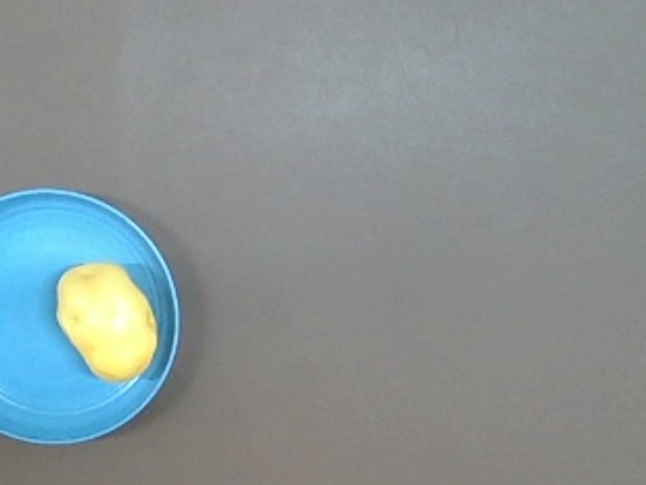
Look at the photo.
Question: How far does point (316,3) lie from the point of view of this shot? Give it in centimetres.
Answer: 62.4 centimetres, roughly.

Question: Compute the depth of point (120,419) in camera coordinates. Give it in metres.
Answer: 0.611 metres.

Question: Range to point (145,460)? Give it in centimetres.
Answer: Maybe 64.0 centimetres.

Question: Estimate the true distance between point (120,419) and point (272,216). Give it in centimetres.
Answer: Looks like 19.8 centimetres.

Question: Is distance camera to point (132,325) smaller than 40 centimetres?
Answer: no

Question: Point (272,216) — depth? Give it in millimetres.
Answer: I'd say 635 millimetres.

